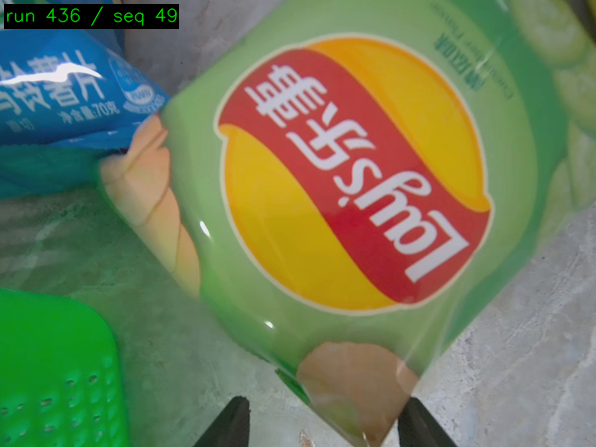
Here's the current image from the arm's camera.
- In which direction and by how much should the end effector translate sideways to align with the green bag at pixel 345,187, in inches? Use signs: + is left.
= -0.2
